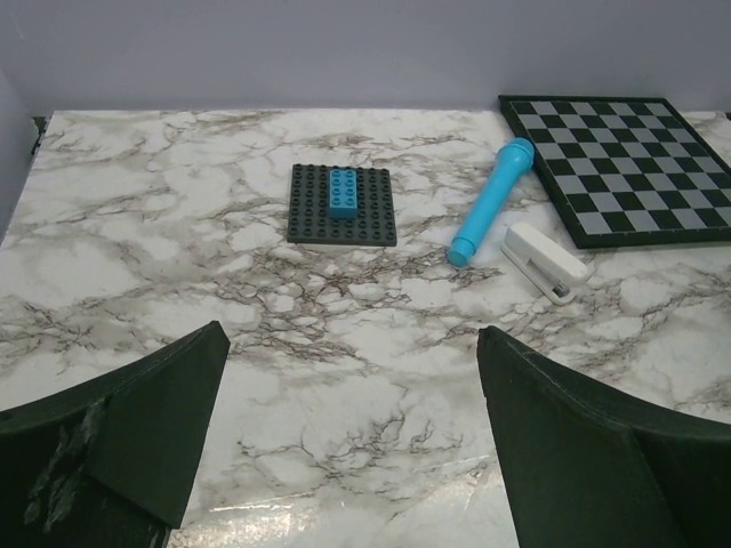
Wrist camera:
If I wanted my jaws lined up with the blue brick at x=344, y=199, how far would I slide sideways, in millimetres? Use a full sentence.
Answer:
The side-to-side move that centers the gripper on the blue brick at x=344, y=199 is 22 mm to the left.
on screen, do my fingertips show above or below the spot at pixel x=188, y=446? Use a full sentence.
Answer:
In the frame, the fingertips are above the spot at pixel x=188, y=446.
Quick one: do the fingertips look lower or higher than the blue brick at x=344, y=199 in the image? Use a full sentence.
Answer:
In the image, the fingertips appear lower than the blue brick at x=344, y=199.
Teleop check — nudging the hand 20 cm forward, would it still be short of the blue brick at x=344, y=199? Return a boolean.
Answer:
True
